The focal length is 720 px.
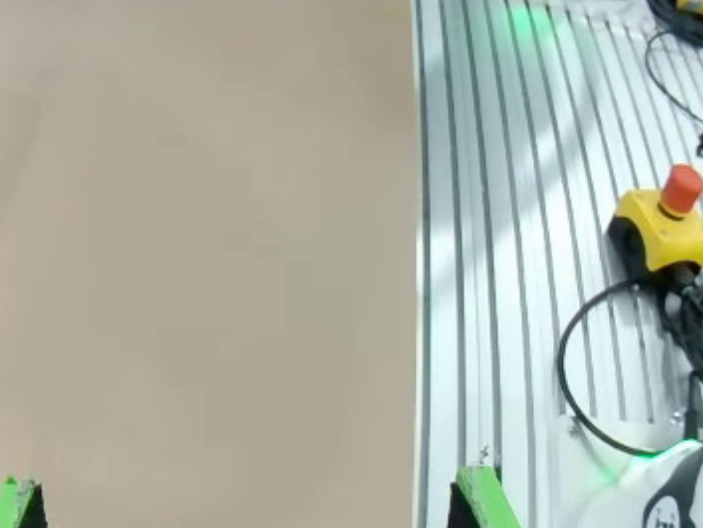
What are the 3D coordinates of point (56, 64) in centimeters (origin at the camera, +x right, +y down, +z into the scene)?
(-21.8, -15.4, 49.9)

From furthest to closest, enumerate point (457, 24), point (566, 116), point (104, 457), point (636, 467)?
point (457, 24)
point (566, 116)
point (636, 467)
point (104, 457)

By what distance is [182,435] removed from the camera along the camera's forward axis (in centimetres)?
36.6

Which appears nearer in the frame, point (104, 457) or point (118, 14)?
point (104, 457)

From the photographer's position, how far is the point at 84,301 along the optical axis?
1.305 feet

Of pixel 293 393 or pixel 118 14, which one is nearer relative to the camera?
pixel 293 393

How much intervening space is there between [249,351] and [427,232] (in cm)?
29.8

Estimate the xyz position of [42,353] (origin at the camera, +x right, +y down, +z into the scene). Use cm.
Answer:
(-17.2, 5.0, 37.5)

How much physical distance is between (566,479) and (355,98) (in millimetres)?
339

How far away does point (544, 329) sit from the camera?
0.625 m

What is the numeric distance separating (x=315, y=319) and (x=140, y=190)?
0.143 m

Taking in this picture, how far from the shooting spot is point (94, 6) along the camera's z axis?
0.544m

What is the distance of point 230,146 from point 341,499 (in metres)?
0.247

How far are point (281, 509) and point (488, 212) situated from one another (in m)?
0.412

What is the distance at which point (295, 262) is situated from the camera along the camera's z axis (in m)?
0.439

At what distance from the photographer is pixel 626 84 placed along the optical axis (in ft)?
2.785

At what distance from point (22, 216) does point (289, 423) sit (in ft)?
0.701

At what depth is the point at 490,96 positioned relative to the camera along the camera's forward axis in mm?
782

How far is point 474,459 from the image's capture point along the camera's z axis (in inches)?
21.51

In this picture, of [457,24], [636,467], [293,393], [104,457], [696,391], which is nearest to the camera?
[104,457]

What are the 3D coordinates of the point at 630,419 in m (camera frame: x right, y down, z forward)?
(0.246, 0.131, 0.589)

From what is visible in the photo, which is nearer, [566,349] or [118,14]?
[118,14]

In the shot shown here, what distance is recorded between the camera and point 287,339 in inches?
16.12
